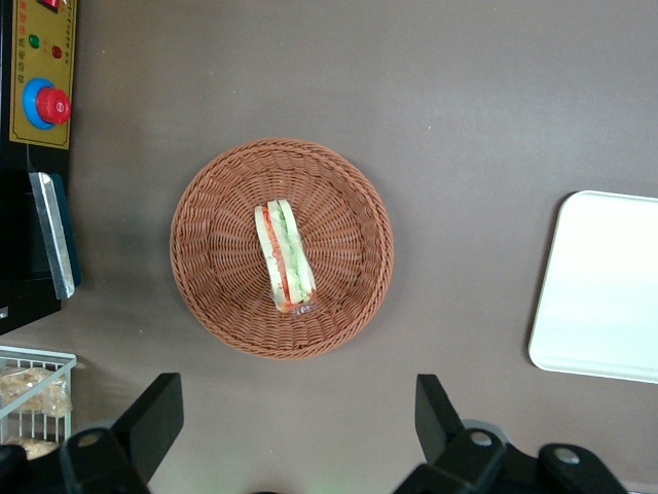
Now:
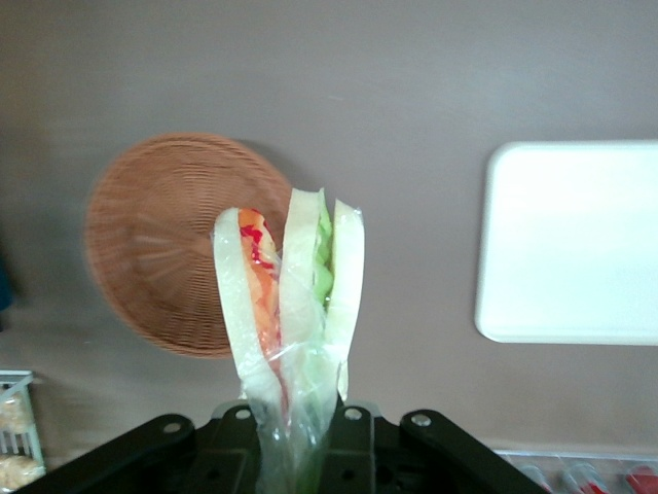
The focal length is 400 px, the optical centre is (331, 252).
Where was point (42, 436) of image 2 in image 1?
[73, 423]
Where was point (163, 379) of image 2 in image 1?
[212, 376]
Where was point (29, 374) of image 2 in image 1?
[74, 357]
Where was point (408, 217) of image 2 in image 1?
[479, 245]
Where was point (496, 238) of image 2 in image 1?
[556, 273]
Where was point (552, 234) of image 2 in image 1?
[607, 275]
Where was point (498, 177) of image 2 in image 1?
[565, 218]
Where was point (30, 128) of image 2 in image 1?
[130, 115]
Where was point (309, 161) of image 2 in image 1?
[396, 181]
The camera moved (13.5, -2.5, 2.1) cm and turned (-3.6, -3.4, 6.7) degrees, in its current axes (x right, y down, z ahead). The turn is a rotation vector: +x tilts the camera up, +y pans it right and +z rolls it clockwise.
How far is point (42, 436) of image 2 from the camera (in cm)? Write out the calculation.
Match in image 1: (73, 423)
Lens distortion: small
With the camera's turn undone = (73, 423) rotated by (3.6, 3.4, -6.7) degrees = (130, 415)
Shift in x = 130 - 42 = 88 px
Pixels from centre = 130 - 331 = -201 px
Depth = (focal length * move right - pixels from centre * move ahead) / shift = (400 * 13.5 - (-201) * 2.1) / 88 = (5400 - (-422.1)) / 88 = 5822.1 / 88 = 66.2 cm
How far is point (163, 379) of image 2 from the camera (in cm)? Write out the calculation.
Match in image 1: (212, 376)
Lens distortion: small
With the camera's turn undone = (212, 376) rotated by (3.6, 3.4, -6.7) degrees = (253, 359)
Shift in x = 253 - 163 = 90 px
Pixels from centre = 253 - 331 = -78 px
Depth = (focal length * move right - pixels from centre * move ahead) / shift = (400 * 13.5 - (-78) * 2.1) / 90 = (5400 - (-163.8)) / 90 = 5563.8 / 90 = 61.8 cm
